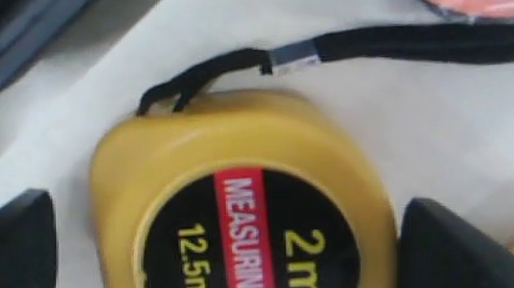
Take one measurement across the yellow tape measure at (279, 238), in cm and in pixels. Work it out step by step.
True span ~ 5.5 cm
Edges: (102, 263), (394, 222)
Span in pixels = sqrt((394 - 102)**2 + (263 - 222)**2) = 295 px
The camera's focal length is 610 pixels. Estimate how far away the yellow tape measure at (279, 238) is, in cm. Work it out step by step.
Distance from the camera = focal length * true span / span in pixels = 610 * 5.5 / 295 = 11.4 cm
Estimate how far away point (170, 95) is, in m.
0.12
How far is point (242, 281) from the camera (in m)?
0.12
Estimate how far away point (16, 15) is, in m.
0.11
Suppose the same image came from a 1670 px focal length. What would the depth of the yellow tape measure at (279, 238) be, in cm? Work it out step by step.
Distance from the camera = focal length * true span / span in pixels = 1670 * 5.5 / 295 = 31.1 cm
